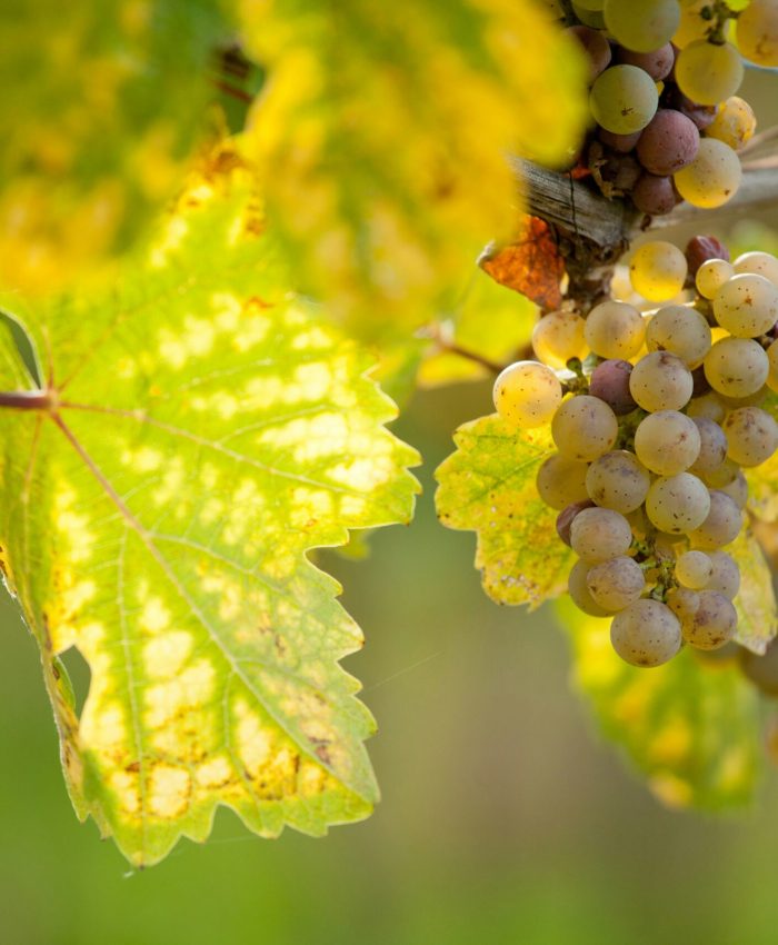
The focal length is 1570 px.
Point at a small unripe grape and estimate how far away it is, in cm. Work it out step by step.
Location: (646, 633)
Edge pixels: (610, 634), (680, 633)
Span in the image = sqrt((680 - 610)^2 + (634 - 633)^2) = 70 px
Physical span ≈ 1.4 cm
Distance from the camera = focal length * physical span / span in the image = 1570 * 1.4 / 70 = 31.4 cm
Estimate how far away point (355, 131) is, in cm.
22.4
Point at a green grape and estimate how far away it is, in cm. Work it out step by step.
Location: (584, 427)
Edge pixels: (556, 444), (612, 411)
Span in the image = sqrt((612 - 556)^2 + (444 - 411)^2) = 65 px
Physical span ≈ 1.3 cm
Distance from the camera = focal length * physical span / span in the image = 1570 * 1.3 / 65 = 31.4 cm
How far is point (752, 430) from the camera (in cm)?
32.9
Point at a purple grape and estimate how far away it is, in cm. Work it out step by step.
Location: (668, 142)
Edge pixels: (650, 172), (684, 115)
Span in the image = sqrt((684 - 650)^2 + (172 - 115)^2) = 66 px
Physical span ≈ 1.4 cm
Distance from the camera = focal length * physical span / span in the image = 1570 * 1.4 / 66 = 33.3 cm
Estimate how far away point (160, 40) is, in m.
0.227
